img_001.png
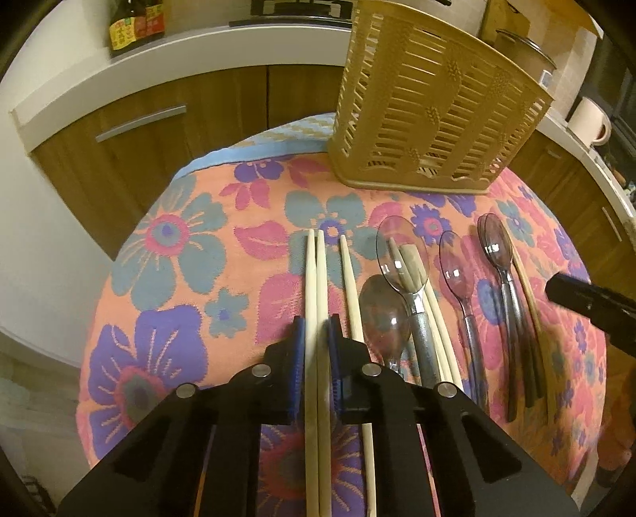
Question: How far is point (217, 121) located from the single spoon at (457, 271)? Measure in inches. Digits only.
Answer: 13

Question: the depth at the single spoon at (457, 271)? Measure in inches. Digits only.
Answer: 6

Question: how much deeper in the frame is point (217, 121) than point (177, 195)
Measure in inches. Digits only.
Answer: 4

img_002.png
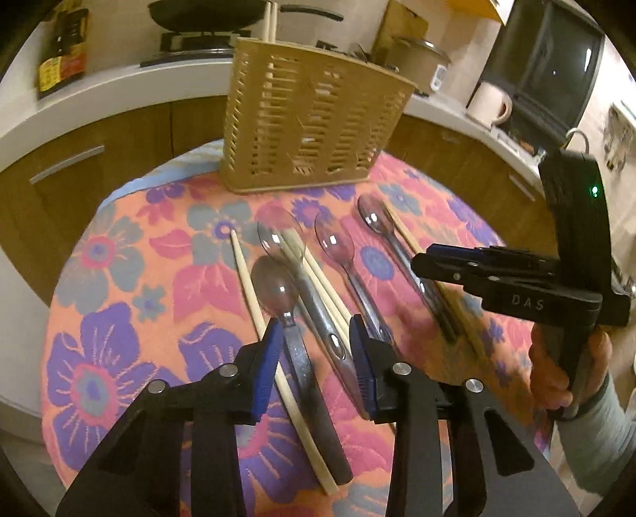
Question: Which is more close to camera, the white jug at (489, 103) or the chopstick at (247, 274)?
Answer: chopstick

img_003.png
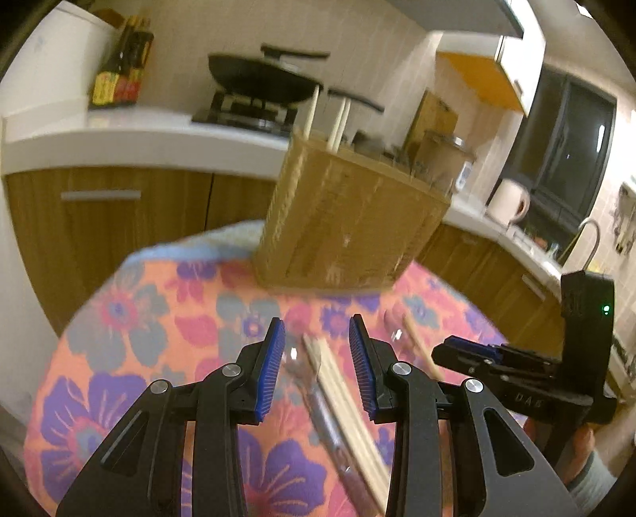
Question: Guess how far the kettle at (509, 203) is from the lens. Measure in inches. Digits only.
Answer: 35

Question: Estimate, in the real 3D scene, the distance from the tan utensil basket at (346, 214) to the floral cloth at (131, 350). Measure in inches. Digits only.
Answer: 8

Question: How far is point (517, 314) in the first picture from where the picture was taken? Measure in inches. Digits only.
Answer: 6

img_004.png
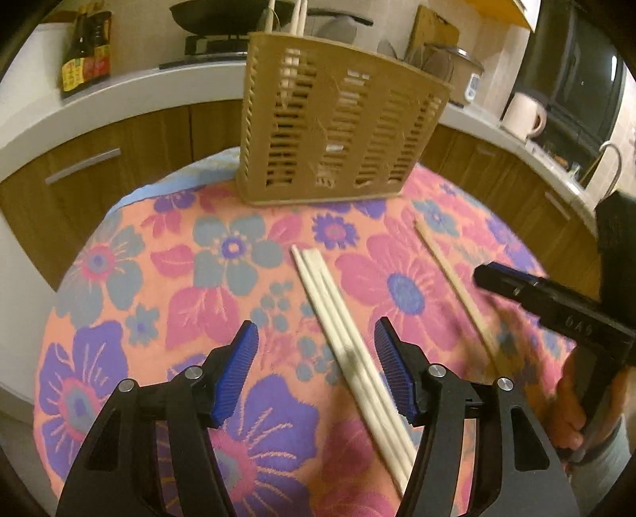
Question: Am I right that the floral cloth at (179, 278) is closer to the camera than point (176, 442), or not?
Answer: No.

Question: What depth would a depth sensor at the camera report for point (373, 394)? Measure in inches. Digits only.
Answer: 5

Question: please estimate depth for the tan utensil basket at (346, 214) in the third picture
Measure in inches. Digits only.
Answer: 8

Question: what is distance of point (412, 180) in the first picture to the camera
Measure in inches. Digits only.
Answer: 7

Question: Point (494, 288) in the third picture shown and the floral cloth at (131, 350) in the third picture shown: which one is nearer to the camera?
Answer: floral cloth at (131, 350) in the third picture shown

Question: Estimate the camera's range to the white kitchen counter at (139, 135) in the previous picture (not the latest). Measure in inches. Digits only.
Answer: 8

